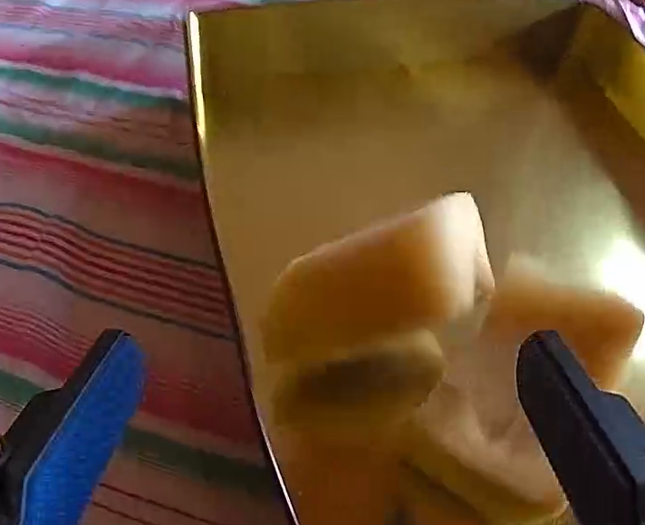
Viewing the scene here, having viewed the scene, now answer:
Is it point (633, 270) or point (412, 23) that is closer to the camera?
point (633, 270)

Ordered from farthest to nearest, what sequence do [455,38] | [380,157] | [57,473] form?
[455,38]
[380,157]
[57,473]

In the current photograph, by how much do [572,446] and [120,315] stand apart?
0.178m

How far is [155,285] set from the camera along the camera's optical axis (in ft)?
0.736

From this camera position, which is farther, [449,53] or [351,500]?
[449,53]

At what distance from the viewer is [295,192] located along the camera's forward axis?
26.0 centimetres

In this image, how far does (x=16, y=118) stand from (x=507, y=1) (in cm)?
30.2

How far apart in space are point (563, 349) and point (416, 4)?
0.253 meters

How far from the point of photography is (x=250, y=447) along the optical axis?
19.0cm

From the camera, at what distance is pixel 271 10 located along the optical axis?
0.894 ft

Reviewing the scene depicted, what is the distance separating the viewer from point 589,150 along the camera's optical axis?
297 mm

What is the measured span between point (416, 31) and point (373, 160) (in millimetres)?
96

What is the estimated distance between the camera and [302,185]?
10.33 inches

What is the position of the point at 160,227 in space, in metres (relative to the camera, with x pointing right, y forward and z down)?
(-0.072, 0.243, -0.015)

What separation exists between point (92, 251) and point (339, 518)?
149mm

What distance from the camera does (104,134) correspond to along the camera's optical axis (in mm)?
274

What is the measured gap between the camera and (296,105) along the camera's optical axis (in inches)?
11.63

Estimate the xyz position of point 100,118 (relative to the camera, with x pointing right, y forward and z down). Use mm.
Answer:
(-122, 280, -76)

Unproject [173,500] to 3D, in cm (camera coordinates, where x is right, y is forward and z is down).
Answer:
(-5.0, 17.5, 8.3)

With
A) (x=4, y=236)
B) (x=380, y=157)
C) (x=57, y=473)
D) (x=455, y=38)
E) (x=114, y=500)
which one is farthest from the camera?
(x=455, y=38)

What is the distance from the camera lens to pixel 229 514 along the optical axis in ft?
0.574

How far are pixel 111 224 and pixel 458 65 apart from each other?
231 mm

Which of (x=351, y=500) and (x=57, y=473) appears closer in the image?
(x=57, y=473)
